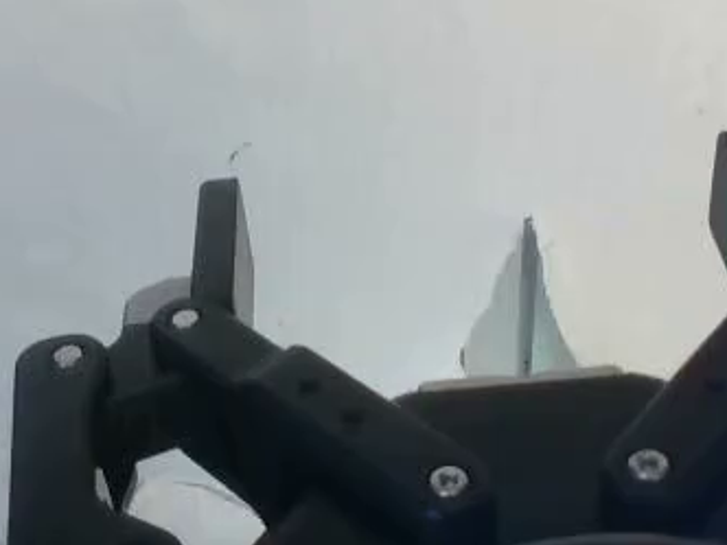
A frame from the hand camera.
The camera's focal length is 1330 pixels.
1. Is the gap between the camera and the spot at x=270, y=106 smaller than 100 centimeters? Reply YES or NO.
YES
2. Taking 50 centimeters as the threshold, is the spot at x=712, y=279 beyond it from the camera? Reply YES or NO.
YES
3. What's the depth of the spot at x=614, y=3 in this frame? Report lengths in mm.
614 millimeters
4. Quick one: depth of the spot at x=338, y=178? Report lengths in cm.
68.4 centimeters
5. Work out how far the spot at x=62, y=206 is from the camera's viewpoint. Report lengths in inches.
27.4 inches
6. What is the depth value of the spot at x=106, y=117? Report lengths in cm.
65.5 centimeters
